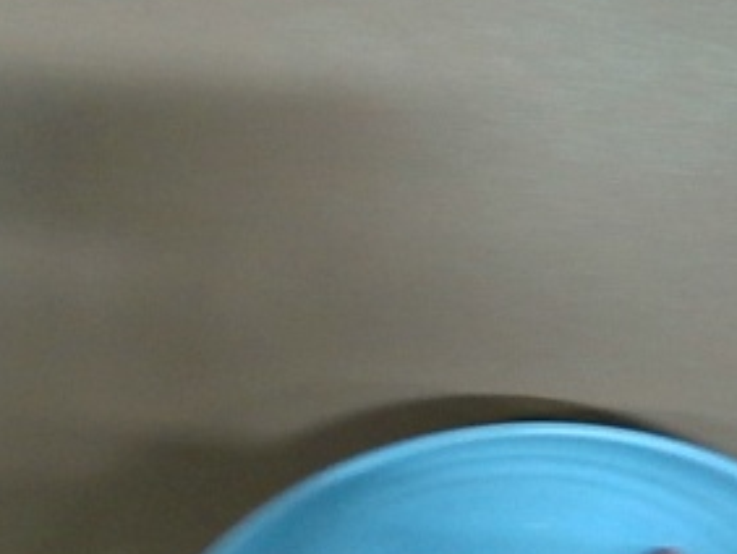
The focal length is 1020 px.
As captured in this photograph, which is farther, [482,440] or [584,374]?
[584,374]

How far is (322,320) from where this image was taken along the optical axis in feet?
0.772

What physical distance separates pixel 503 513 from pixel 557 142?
0.280 feet

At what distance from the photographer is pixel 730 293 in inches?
9.25

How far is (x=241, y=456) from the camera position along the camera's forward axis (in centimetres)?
24.1

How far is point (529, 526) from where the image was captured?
0.777 feet

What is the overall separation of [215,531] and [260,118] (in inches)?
3.94

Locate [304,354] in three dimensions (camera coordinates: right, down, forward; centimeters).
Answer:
(-1.5, 1.8, 23.7)

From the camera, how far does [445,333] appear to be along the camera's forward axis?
23.6 centimetres

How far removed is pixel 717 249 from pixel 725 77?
0.123 ft

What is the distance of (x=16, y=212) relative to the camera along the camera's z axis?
0.231 meters

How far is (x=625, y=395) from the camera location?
0.782 ft

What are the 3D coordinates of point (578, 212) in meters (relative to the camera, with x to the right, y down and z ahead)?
(0.047, -0.014, 0.232)

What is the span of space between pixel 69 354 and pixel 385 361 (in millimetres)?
75

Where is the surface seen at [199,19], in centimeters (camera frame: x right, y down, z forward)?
(-3.7, -5.7, 22.5)

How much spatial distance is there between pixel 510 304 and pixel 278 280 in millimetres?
54

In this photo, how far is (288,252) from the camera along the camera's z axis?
0.233 meters

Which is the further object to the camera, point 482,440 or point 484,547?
point 484,547

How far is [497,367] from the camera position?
237 mm
